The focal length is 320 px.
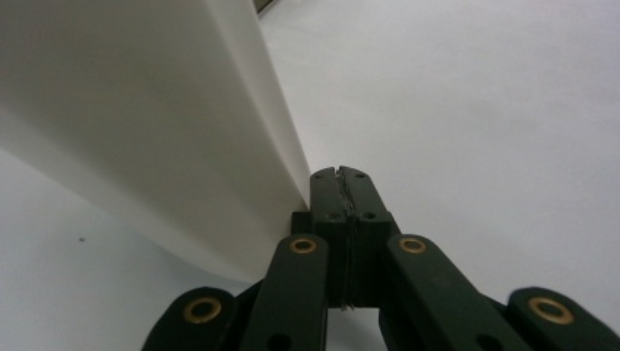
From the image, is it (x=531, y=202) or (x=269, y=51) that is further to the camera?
(x=269, y=51)

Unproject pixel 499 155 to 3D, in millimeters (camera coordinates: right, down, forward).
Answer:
(76, -8, 126)

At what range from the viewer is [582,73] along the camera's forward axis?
0.140m

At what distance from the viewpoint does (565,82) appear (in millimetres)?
139

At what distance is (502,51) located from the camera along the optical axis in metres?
0.154

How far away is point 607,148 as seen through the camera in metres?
0.120

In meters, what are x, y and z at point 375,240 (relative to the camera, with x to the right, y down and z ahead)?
(0.016, 0.016, 0.076)

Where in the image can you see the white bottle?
(146, 110)

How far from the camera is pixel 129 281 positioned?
0.409 feet

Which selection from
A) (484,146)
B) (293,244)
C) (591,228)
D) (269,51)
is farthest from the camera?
(269,51)

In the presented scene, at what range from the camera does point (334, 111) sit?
15.2 cm

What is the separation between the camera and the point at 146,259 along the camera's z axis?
0.421 ft

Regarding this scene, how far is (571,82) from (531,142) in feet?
0.128

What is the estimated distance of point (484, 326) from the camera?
4.8 centimetres

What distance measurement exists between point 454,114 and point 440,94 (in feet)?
0.043

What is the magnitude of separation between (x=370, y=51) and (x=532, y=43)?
7.8 cm

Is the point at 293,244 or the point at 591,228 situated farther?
the point at 591,228

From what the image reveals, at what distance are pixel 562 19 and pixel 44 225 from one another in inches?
10.59
